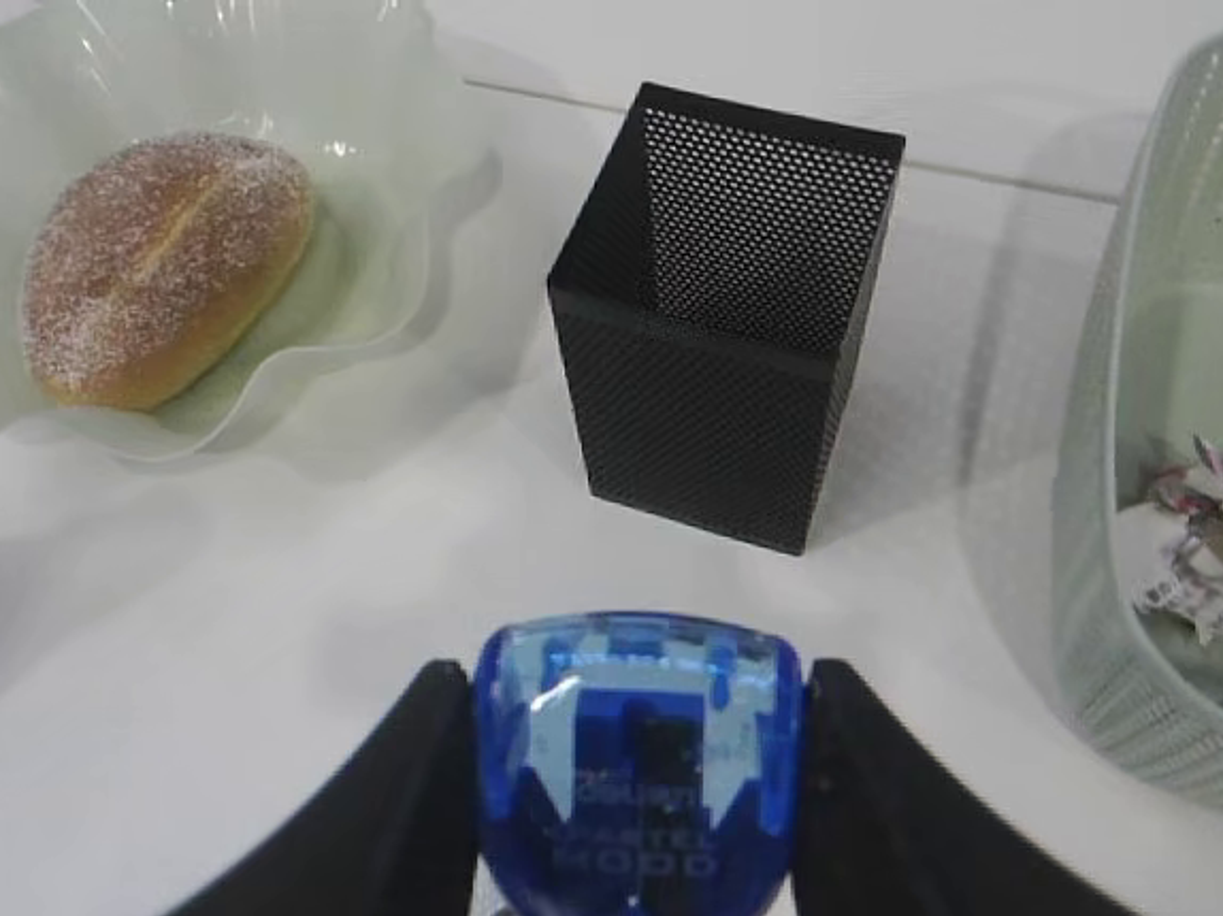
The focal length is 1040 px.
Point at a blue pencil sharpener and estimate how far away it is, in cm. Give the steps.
Position in the image: (640, 789)
Edges: (480, 792), (795, 792)
Span in pixels = 795 - 480 = 315 px
Actual span ~ 3.2 cm
Depth = focal length * actual span / span in pixels = 1040 * 3.2 / 315 = 10.6 cm
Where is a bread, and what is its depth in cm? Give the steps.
Position in the image: (162, 265)
Edges: (41, 386), (264, 142)
Span in pixels = sqrt((264 - 41)**2 + (386 - 142)**2) = 331 px
Actual span ~ 11.0 cm
Depth = focal length * actual span / span in pixels = 1040 * 11.0 / 331 = 34.6 cm
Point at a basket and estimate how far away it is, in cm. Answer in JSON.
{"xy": [1145, 450], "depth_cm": 33.2}
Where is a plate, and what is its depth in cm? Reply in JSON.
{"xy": [401, 128], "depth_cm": 38.8}
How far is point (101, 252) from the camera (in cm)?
32.6
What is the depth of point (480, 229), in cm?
40.2
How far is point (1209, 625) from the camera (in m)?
0.299
